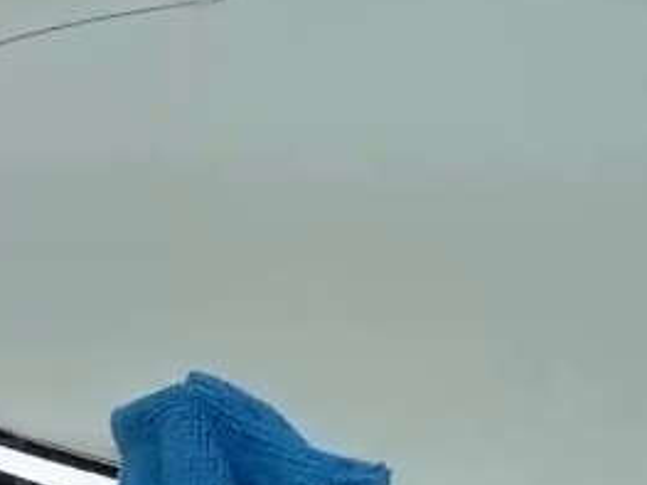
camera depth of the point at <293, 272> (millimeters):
187
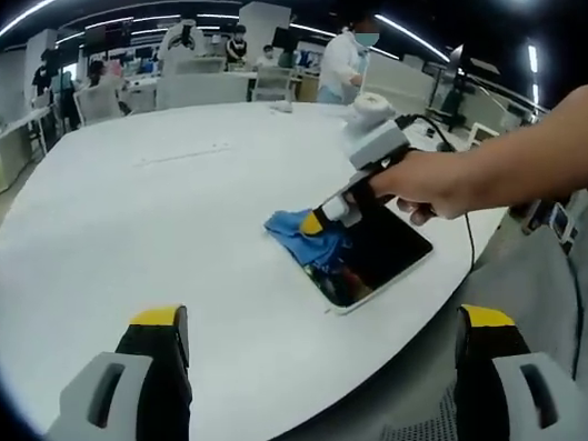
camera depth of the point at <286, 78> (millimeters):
2947
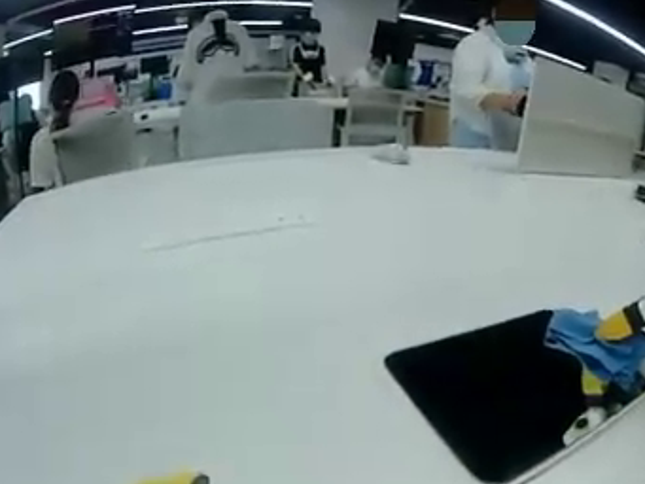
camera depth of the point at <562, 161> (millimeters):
1142
